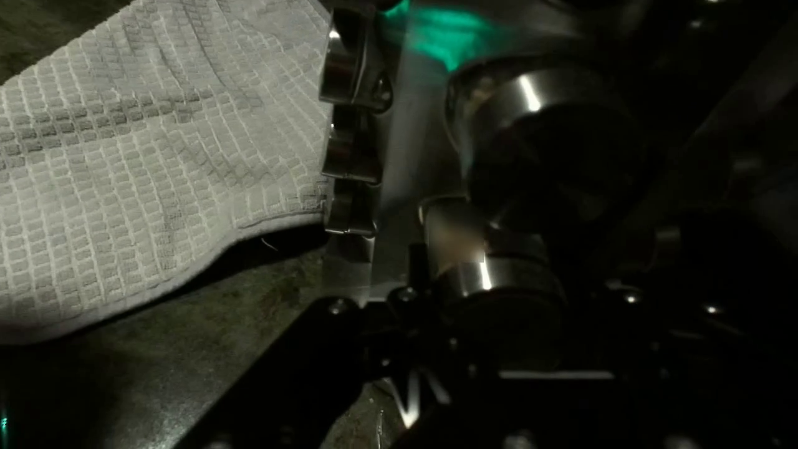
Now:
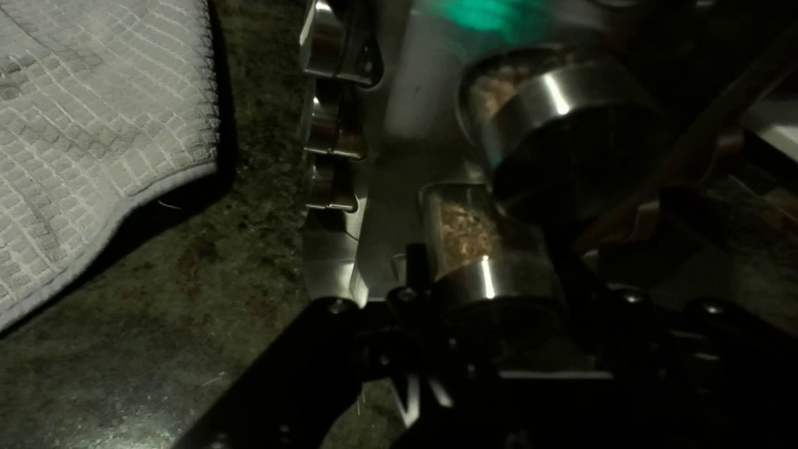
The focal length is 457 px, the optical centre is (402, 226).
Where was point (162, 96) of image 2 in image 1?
[297, 144]
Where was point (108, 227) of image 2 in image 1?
[213, 251]
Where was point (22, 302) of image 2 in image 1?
[127, 298]
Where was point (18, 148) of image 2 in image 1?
[174, 164]
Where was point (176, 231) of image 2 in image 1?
[270, 268]
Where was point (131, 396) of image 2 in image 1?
[180, 417]
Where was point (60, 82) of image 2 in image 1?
[224, 115]
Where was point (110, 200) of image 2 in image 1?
[224, 227]
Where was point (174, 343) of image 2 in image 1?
[232, 377]
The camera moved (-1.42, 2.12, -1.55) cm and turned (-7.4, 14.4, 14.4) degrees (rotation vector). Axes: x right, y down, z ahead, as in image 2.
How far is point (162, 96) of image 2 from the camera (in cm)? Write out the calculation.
In image 1: (297, 144)
Lens distortion: small
With the camera's turn undone = (297, 144) rotated by (7.4, -14.4, -14.4) degrees = (133, 118)
Parallax in x = 133 - 162 = -29 px
Pixels from centre = 133 - 402 = -269 px
Depth = (focal length * move right - pixels from centre * move ahead) / parallax = (457 * (-1.42) - (-269) * (-1.55)) / (-29) = (-648.94 - 416.95) / (-29) = -1065.89 / (-29) = 36.8 cm
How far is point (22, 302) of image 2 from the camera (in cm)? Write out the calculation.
In image 1: (127, 298)
Lens distortion: small
With the camera's turn undone = (127, 298) rotated by (7.4, -14.4, -14.4) degrees = (-24, 341)
Parallax in x = -24 - 22 = -46 px
Pixels from centre = -24 - 402 = -426 px
Depth = (focal length * move right - pixels from centre * move ahead) / parallax = (457 * (-1.42) - (-426) * (-1.55)) / (-46) = (-648.94 - 660.3) / (-46) = -1309.24 / (-46) = 28.5 cm
